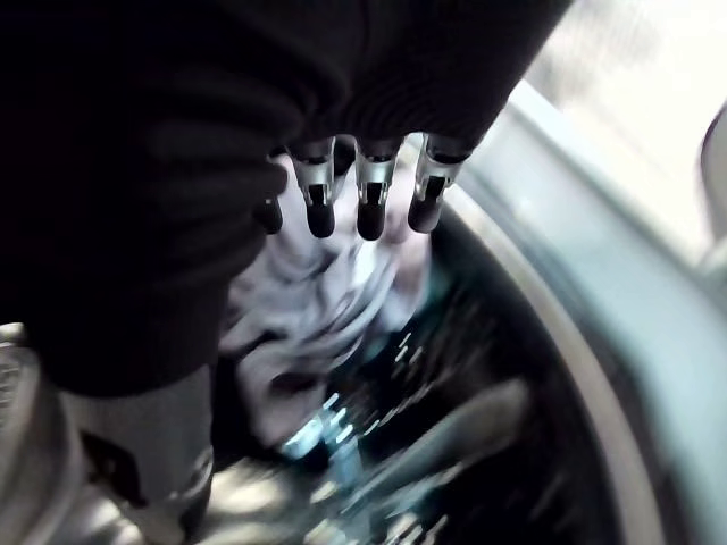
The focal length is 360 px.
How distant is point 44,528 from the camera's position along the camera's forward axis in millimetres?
100

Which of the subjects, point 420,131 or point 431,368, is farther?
point 431,368

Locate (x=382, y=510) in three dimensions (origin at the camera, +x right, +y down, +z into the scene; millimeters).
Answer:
(12, 77, 126)

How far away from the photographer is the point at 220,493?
12.8 centimetres

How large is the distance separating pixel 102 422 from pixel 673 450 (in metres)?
0.143

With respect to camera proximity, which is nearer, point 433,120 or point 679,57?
point 433,120

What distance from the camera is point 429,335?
14.4 cm

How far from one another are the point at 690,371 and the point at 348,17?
0.422 feet

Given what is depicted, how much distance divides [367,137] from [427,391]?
95mm

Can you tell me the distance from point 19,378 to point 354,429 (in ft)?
0.352

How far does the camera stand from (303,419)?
0.467 ft

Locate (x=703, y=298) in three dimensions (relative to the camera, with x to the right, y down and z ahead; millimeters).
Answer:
(106, 3, 107)

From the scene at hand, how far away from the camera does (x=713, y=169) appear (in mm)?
131

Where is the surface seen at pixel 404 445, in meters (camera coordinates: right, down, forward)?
(0.022, 0.058, 0.135)

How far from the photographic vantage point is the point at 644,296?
0.121 m

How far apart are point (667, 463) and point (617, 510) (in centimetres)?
2.0

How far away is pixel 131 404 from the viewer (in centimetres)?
6.7

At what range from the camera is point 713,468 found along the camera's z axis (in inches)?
3.64

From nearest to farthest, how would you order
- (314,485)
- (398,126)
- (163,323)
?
(163,323) → (398,126) → (314,485)

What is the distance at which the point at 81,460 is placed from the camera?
10.4cm

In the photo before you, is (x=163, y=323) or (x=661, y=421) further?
(x=661, y=421)

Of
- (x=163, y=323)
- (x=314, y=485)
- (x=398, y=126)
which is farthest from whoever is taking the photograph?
(x=314, y=485)

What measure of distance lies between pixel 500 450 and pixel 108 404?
11.4 centimetres
